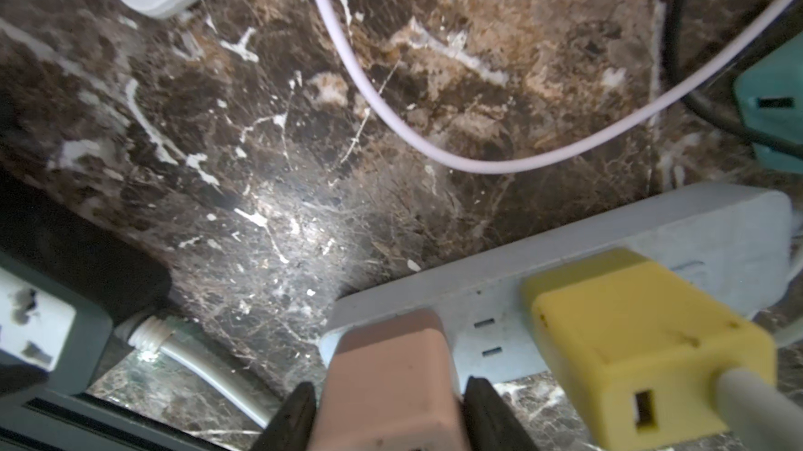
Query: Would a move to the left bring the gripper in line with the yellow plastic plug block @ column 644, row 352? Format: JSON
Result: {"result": false}
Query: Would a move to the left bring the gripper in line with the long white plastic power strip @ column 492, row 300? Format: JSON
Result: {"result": false}
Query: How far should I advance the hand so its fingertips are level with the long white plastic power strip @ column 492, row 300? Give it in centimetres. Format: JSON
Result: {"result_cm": 2.8}
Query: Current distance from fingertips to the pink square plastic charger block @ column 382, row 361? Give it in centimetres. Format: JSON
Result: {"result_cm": 1.1}
